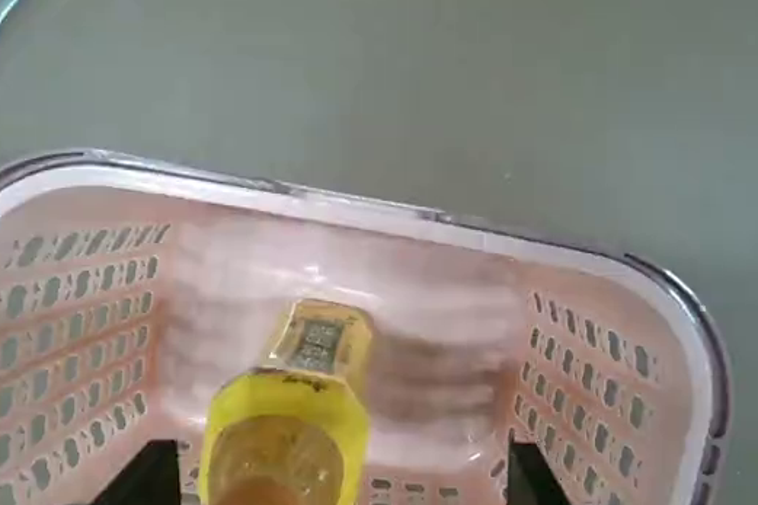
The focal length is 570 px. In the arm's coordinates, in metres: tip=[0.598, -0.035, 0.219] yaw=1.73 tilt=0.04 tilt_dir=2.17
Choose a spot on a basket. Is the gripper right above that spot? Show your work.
Basket: at (98, 287)
Spot straight below the gripper: (357, 323)
Gap right in the picture ~ -0.133 m
Gap up in the picture ~ 0.026 m
Picture right, in the arm's axes = (cos(yaw), sin(yaw)) = (cos(1.73), sin(1.73)) = (-0.159, 0.987)
Picture up, in the arm's axes = (-sin(yaw), cos(yaw)) = (-0.987, -0.159)
Move = gap right * picture right + gap up * picture up = -0.133 * (-0.159, 0.987) + 0.026 * (-0.987, -0.159) = (-0.005, -0.135) m
New position = tip + move = (0.598, -0.035) + (-0.005, -0.135) = (0.593, -0.170) m
Distance to move = sqrt((-0.005)**2 + (-0.135)**2) = 0.135 m
Lined up (within 0.02 m)? 0.135 >= 0.02, so no
